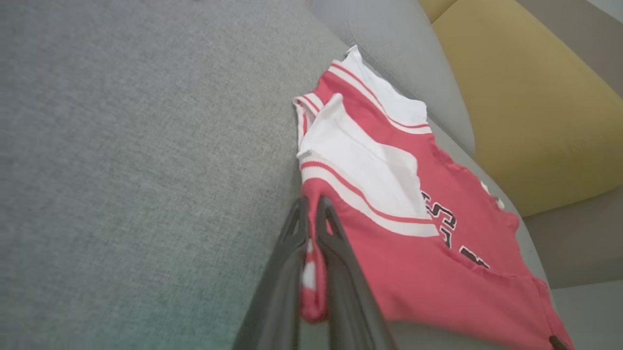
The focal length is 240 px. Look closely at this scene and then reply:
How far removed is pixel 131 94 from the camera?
0.401 ft

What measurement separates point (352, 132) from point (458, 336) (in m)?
0.200

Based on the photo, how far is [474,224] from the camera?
0.939ft

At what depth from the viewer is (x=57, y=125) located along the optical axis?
0.326 feet

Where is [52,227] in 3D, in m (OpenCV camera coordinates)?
(-0.103, 0.017, 0.089)

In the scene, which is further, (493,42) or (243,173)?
(493,42)

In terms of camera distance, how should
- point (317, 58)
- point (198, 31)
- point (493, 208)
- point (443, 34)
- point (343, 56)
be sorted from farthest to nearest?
point (443, 34) → point (493, 208) → point (343, 56) → point (317, 58) → point (198, 31)

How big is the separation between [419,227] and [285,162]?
0.413 ft

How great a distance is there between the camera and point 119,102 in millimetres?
117

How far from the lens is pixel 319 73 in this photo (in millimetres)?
235

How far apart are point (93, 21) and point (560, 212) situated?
3.777ft

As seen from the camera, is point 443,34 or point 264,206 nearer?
point 264,206

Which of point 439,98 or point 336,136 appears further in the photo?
point 439,98

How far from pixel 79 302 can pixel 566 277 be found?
1108 millimetres

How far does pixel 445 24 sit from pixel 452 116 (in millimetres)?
931

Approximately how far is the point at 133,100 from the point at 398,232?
19.0 cm

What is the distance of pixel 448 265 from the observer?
201 millimetres

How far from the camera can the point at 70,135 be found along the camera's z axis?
0.101m

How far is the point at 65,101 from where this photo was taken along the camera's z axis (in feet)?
0.342

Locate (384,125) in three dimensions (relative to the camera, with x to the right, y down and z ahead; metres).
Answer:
(0.074, -0.062, 0.243)

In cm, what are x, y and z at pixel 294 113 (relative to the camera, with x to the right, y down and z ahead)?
(-1.4, -5.8, 18.7)

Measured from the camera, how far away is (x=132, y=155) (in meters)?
0.113

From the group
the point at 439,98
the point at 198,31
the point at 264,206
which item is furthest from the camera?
the point at 439,98
